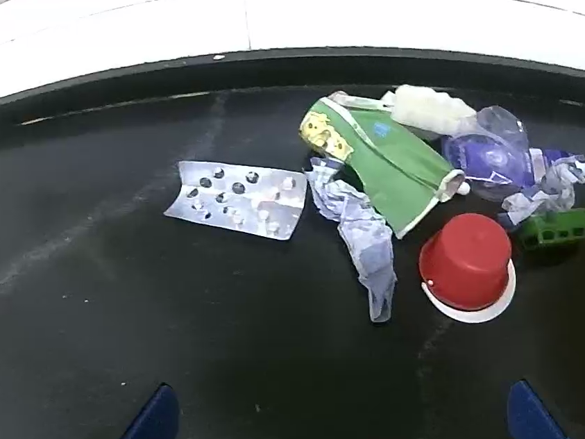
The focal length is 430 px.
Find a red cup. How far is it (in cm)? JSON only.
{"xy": [468, 263], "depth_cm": 27.0}
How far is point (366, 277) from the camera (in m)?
0.295
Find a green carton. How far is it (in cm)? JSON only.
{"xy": [393, 169], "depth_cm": 31.7}
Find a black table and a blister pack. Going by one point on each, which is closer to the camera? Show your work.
Black table: at (60, 301), depth ≈ 29.3 cm
Blister pack: at (237, 209), depth ≈ 33.5 cm
Depths: 29.3 < 33.5
Closer: black table
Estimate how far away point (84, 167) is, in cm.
36.7
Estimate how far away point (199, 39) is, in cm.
38.0
